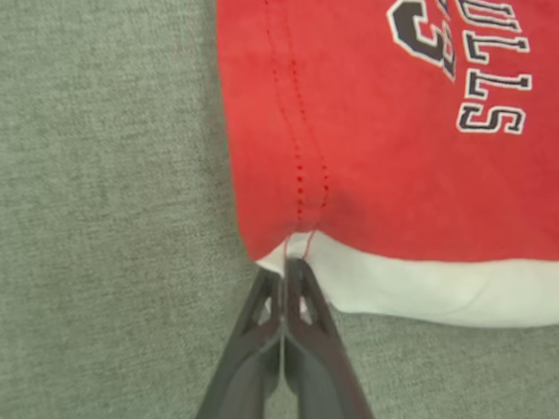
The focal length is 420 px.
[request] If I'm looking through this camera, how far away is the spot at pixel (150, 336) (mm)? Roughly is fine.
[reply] Looks like 98 millimetres.
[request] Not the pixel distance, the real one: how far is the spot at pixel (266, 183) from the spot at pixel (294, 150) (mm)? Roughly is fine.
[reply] Approximately 10 millimetres.
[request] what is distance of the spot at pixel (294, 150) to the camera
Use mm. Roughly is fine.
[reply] It's about 96 millimetres away.
